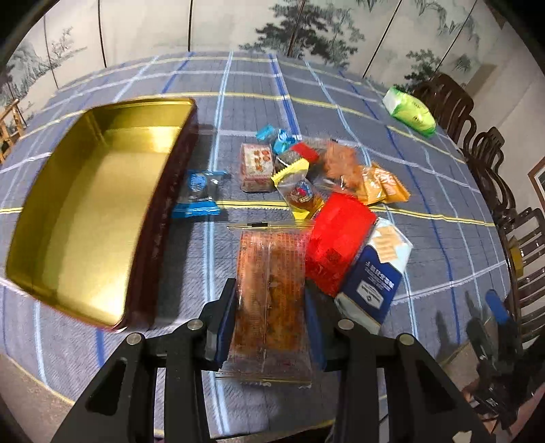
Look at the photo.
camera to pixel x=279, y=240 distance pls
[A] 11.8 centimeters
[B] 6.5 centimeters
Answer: [A]
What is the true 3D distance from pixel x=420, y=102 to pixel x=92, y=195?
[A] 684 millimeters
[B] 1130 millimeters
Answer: [A]
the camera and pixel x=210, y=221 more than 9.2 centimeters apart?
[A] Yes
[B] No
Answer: [A]
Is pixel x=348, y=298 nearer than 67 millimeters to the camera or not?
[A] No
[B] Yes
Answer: [A]
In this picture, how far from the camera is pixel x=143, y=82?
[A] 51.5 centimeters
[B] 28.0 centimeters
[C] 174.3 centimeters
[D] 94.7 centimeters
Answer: [B]
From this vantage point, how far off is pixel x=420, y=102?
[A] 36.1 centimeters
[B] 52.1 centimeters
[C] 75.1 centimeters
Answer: [A]
